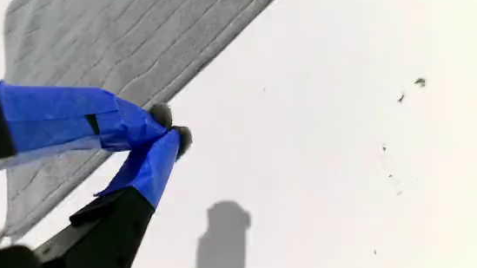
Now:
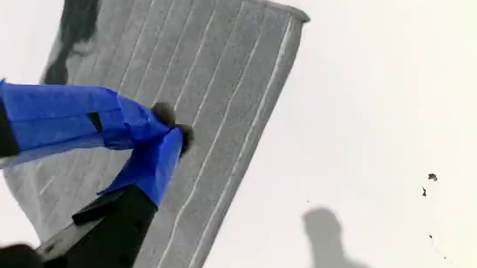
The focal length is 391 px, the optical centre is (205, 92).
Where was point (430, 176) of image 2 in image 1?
[417, 81]
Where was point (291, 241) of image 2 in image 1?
[228, 126]
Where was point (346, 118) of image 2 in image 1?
[347, 5]
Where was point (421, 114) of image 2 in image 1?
[438, 11]
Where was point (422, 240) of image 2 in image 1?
[374, 152]
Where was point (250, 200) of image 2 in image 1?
[206, 78]
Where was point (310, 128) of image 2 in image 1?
[302, 12]
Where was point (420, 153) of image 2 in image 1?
[416, 54]
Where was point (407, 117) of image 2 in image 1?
[420, 13]
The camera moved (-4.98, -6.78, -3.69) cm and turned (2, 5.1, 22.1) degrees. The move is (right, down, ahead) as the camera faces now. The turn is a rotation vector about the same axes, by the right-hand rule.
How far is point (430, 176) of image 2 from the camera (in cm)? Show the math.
Match in image 1: (417, 81)
Lens distortion: small
Corrected for the turn = (417, 81) rotated by (-2, -5.1, -22.1) degrees = (358, 26)
Shift in y = 26 - 176 = -150 px
Pixels from centre = 26 - 92 = -66 px
Depth = (focal length * move down - pixels from centre * move ahead) / shift = (391 * (-6.78) - (-66) * (-3.69)) / (-150) = (-2650.98 - 243.54) / (-150) = -2894.52 / (-150) = 19.3 cm
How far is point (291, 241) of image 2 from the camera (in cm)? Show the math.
Match in image 1: (228, 126)
Lens distortion: small
Corrected for the turn = (228, 126) rotated by (-2, -5.1, -22.1) degrees = (208, 135)
Shift in y = 135 - 241 = -106 px
Pixels from centre = 135 - 92 = 43 px
Depth = (focal length * move down - pixels from centre * move ahead) / shift = (391 * (-6.78) - 43 * (-3.69)) / (-106) = (-2650.98 - (-158.67)) / (-106) = -2492.31 / (-106) = 23.5 cm
